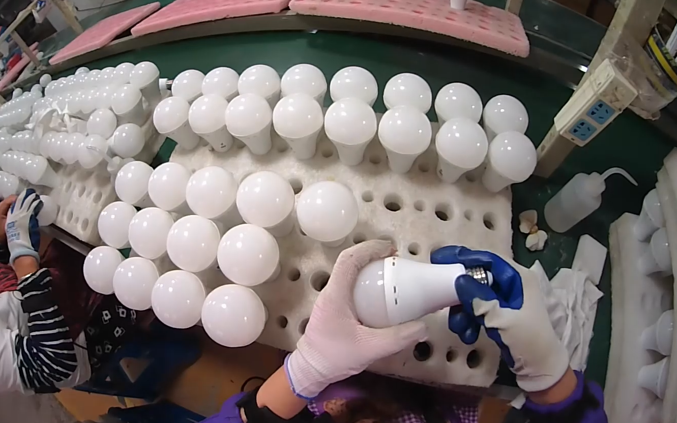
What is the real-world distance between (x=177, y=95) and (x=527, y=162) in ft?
1.71

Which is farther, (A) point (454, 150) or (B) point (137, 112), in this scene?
(B) point (137, 112)

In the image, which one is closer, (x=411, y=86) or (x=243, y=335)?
(x=243, y=335)

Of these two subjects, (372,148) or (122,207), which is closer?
(122,207)

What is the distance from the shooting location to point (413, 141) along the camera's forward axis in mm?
363

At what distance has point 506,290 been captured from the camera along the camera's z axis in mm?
228

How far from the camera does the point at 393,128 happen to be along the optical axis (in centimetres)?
36.1

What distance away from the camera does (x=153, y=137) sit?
56.6 cm

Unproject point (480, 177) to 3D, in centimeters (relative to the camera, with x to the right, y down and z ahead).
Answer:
(20.5, -5.2, 41.7)

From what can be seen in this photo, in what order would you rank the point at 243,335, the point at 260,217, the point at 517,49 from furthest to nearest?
the point at 517,49 > the point at 260,217 > the point at 243,335

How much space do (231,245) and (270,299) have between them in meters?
0.10

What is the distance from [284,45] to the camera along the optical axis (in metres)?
0.72

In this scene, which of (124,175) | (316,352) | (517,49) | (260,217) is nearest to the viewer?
(316,352)

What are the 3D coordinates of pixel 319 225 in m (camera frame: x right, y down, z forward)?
(-0.019, 0.015, 0.324)

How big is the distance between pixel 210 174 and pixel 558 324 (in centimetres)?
51.5

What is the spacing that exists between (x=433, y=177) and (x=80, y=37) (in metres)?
1.62

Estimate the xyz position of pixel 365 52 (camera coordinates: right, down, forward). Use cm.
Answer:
(6.8, -37.5, 66.8)

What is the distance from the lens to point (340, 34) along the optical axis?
0.70m

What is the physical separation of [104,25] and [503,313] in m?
1.67

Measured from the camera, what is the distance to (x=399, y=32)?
596mm

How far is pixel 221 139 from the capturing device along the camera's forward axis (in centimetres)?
45.9

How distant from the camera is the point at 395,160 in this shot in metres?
0.42

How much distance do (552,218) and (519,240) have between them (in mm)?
85
